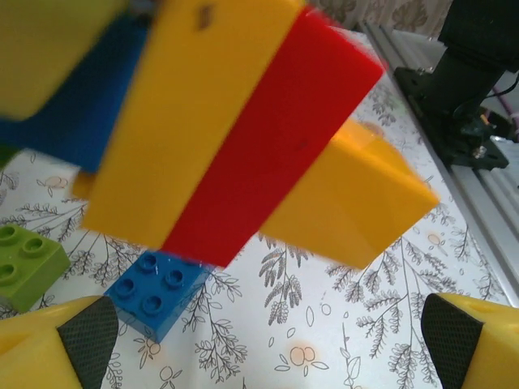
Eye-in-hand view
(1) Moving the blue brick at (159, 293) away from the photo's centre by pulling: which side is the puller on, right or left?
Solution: left
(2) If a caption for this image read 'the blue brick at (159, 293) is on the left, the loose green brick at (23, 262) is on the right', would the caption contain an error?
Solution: yes
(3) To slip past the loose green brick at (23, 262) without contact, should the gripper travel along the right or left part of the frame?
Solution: right
